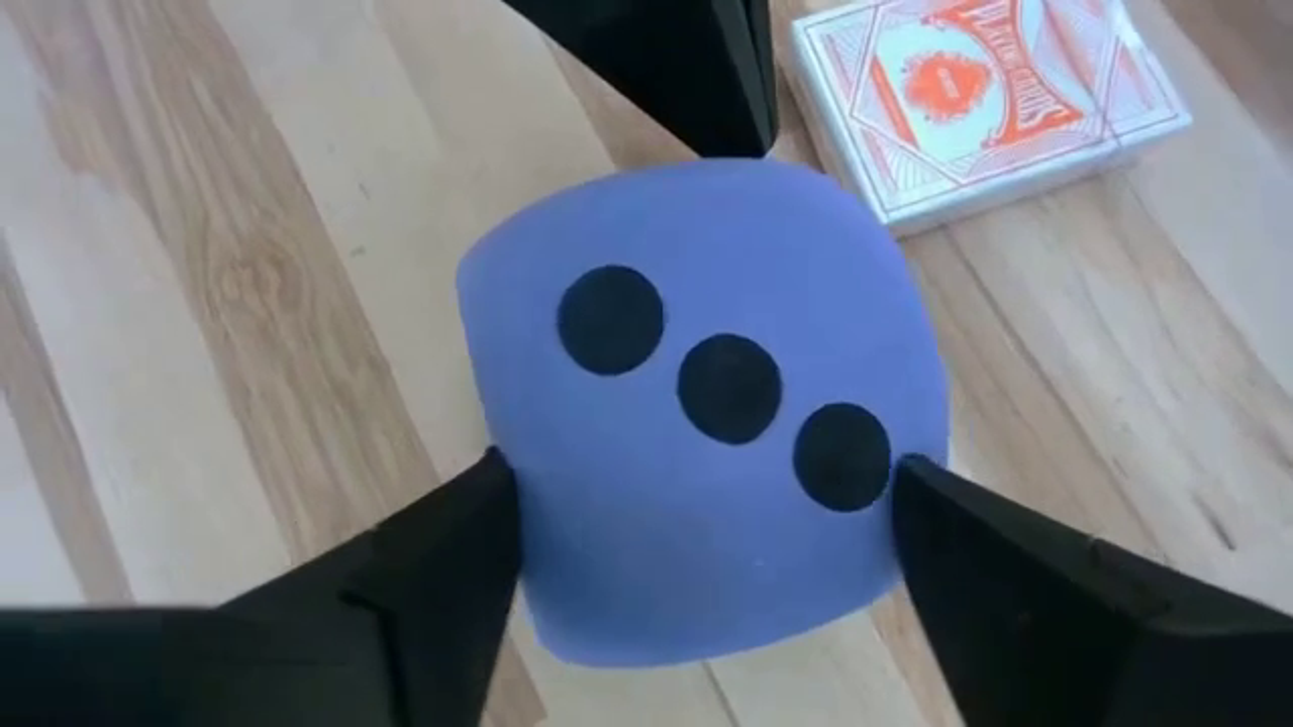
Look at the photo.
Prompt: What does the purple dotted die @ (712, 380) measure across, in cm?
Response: approximately 7.0 cm

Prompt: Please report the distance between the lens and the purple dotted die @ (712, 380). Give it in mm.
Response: approximately 98 mm

